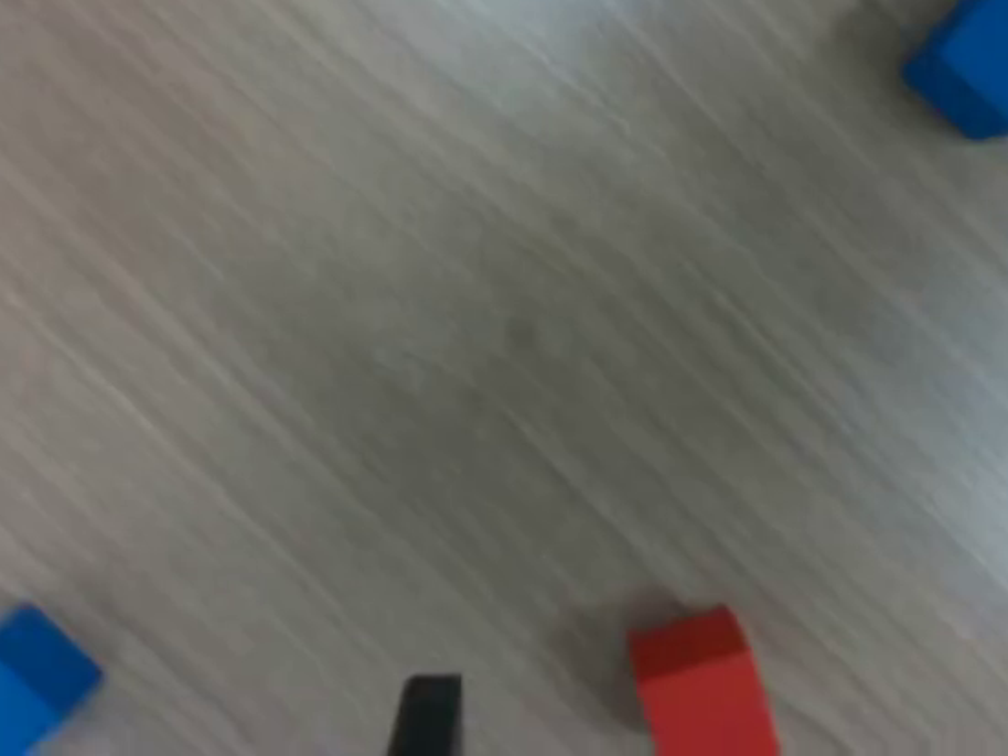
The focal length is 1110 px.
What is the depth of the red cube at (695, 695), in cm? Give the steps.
Real span: about 2.6 cm
Edges: (644, 711), (760, 677)
Apparent span = sqrt((760 - 644)^2 + (711 - 677)^2) = 121 px
Distance from the camera = focal length * real span / apparent span = 1110 * 2.6 / 121 = 23.9 cm
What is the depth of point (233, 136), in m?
0.25
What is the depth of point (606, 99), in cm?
25.5
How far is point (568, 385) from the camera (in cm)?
26.0
